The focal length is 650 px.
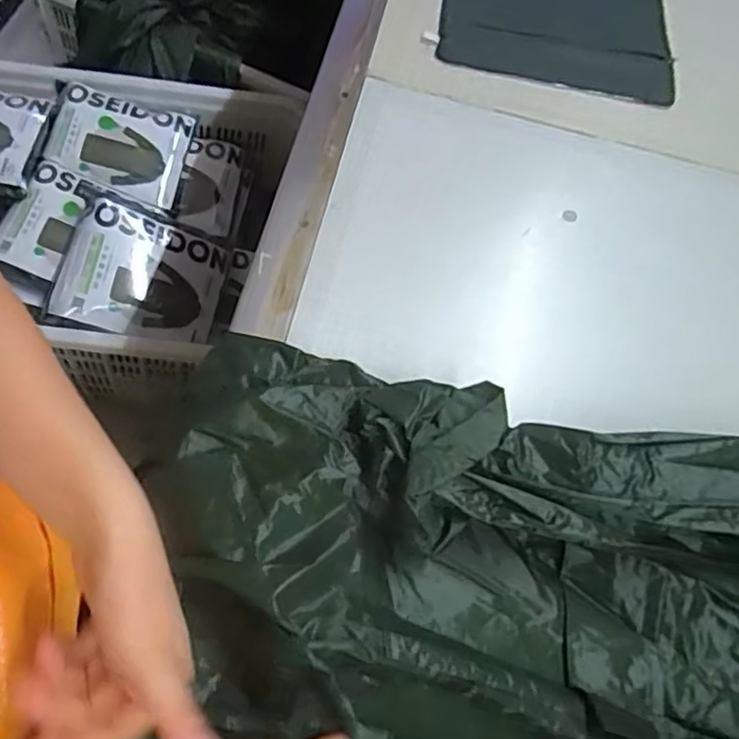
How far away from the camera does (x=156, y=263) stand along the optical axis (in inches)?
41.58

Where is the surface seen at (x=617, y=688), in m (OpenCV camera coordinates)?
(0.170, 0.227, 0.495)

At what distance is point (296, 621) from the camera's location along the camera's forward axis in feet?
1.33

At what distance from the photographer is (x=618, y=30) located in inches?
33.98

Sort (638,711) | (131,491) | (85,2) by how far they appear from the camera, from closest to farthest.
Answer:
(131,491) < (638,711) < (85,2)

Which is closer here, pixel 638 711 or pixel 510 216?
pixel 638 711

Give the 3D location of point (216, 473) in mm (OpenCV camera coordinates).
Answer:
(-119, 79, 481)

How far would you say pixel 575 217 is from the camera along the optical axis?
708 millimetres

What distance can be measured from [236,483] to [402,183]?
361 mm

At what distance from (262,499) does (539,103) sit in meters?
0.58

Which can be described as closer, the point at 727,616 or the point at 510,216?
the point at 727,616

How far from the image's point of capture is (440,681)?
426 millimetres

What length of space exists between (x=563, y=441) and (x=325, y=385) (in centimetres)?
18.1

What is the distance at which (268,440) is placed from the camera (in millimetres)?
502

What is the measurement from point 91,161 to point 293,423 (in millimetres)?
899

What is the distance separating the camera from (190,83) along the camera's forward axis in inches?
48.88

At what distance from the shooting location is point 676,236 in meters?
0.73

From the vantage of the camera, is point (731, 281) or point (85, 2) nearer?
point (731, 281)

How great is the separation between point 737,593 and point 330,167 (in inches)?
19.80

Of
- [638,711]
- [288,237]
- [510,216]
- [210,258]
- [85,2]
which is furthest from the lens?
[85,2]

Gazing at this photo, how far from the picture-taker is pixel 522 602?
1.650ft

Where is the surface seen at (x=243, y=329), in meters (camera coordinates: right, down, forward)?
(-0.114, -0.035, 0.564)

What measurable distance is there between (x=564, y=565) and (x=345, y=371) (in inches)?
8.84
